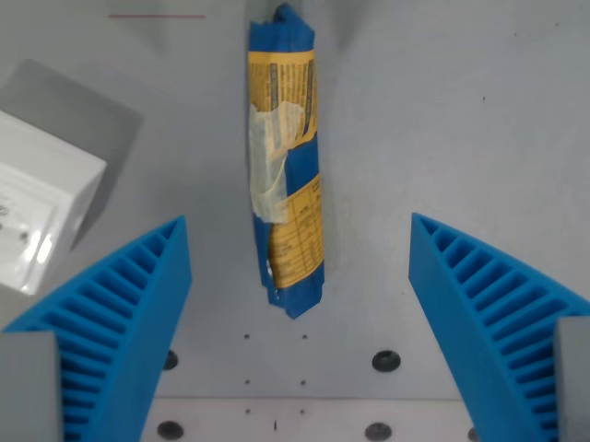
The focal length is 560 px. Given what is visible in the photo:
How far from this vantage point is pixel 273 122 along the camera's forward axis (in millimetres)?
251

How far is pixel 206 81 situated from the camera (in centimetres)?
27.7

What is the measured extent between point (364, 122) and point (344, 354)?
0.494 feet

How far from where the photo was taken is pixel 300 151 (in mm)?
268

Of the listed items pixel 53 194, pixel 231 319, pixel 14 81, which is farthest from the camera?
pixel 231 319

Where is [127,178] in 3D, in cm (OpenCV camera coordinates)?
(-9.1, -2.6, 29.9)

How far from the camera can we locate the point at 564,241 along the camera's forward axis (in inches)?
12.58

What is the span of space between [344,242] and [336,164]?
48mm

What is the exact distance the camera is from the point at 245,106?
28.3 cm

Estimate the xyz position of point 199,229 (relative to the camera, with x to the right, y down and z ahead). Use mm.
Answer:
(-55, 2, 313)

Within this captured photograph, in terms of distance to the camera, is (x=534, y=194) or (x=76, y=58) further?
(x=534, y=194)

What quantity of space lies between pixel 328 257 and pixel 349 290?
2.6cm

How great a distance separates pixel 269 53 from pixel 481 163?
130mm

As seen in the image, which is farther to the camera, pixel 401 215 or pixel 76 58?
pixel 401 215

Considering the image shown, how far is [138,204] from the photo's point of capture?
0.306 meters

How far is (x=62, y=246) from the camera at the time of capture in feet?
0.928

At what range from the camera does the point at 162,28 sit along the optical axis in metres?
0.266

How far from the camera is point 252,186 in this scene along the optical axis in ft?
0.910

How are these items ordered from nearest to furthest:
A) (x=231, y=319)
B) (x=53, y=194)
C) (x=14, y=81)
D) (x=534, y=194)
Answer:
(x=53, y=194)
(x=14, y=81)
(x=534, y=194)
(x=231, y=319)

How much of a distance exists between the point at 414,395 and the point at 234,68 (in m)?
0.239

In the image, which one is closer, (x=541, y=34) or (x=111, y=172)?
(x=541, y=34)

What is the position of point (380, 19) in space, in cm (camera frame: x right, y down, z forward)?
(3.9, -9.8, 26.5)

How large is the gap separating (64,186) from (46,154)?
0.086ft
